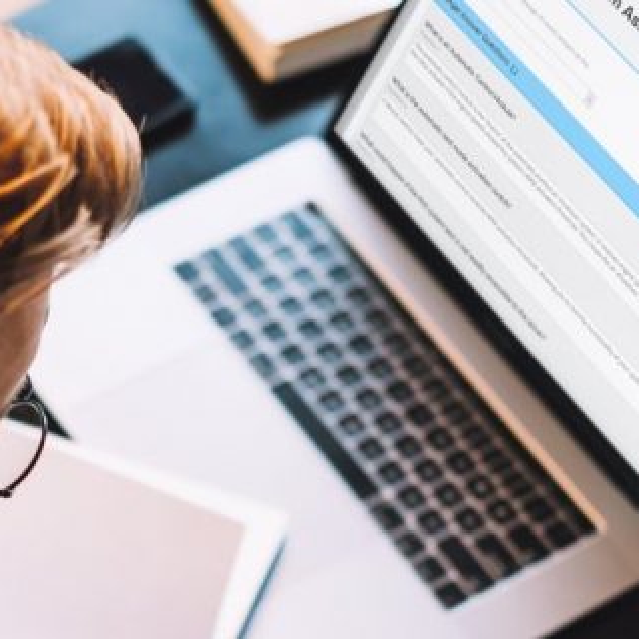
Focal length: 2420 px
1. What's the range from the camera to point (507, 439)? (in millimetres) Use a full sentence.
Point (507, 439) has a depth from the camera of 1345 mm.
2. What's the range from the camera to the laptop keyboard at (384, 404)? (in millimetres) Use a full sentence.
The laptop keyboard at (384, 404) has a depth from the camera of 1355 mm.
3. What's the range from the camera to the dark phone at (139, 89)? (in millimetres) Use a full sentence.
The dark phone at (139, 89) has a depth from the camera of 1463 mm.
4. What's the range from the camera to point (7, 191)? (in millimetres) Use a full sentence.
Point (7, 191) has a depth from the camera of 1031 mm.
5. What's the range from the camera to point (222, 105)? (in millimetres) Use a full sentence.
Point (222, 105) has a depth from the camera of 1482 mm.
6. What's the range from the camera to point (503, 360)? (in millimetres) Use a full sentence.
Point (503, 360) has a depth from the camera of 1370 mm.
